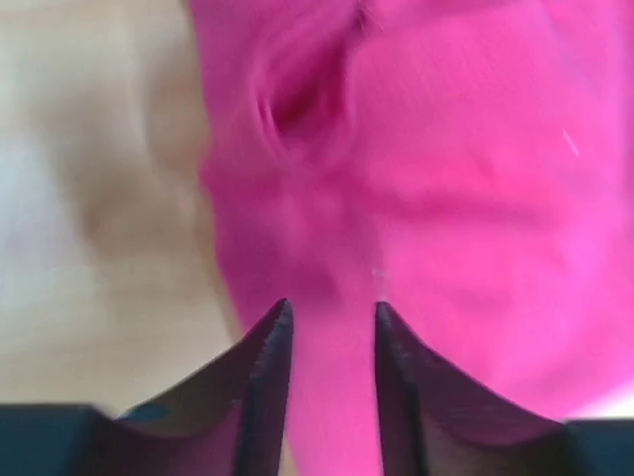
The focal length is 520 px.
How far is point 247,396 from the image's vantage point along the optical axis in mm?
83

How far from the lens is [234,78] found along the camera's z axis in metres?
0.14

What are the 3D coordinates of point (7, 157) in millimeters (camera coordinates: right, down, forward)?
(-76, -20, 129)

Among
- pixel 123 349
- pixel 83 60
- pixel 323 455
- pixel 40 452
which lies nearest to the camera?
pixel 40 452

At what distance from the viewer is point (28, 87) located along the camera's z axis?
0.418 feet

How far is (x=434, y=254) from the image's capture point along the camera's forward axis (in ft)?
0.54

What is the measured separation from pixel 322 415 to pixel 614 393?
13.3 centimetres

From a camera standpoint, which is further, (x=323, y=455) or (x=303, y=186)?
(x=323, y=455)

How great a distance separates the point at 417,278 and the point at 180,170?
0.08 metres

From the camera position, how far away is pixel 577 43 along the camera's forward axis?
0.17 m

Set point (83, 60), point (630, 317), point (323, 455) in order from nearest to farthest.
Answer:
1. point (83, 60)
2. point (323, 455)
3. point (630, 317)

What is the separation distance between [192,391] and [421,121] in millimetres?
102

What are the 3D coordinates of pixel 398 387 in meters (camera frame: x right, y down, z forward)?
(0.014, 0.026, 0.089)

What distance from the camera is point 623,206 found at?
198mm

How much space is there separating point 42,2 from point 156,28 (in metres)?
0.03

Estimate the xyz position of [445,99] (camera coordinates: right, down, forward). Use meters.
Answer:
(0.038, -0.041, 0.153)

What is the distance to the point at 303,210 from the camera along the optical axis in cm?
14.7

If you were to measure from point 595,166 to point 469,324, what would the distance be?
0.07 meters

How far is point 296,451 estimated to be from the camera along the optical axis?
0.17 metres

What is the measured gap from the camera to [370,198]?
0.15 meters

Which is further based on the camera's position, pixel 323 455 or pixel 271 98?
pixel 323 455

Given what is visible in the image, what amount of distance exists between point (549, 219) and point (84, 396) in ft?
0.52

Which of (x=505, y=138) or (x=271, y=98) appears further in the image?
(x=505, y=138)
